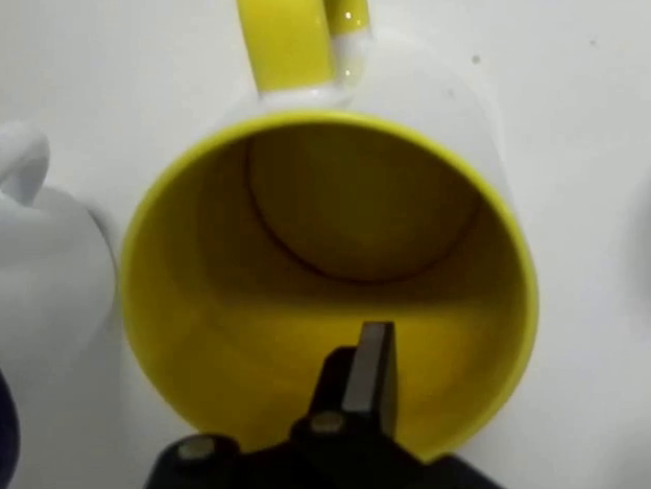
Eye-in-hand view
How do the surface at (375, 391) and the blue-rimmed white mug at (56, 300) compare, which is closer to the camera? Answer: the surface at (375, 391)
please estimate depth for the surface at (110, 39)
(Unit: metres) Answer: 0.223 metres
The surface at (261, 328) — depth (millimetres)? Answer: 197 millimetres
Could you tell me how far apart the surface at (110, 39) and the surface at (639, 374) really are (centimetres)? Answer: 20.9 centimetres
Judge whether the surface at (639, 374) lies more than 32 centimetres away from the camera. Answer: no
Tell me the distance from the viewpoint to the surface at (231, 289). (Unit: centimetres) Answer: 19.8 centimetres
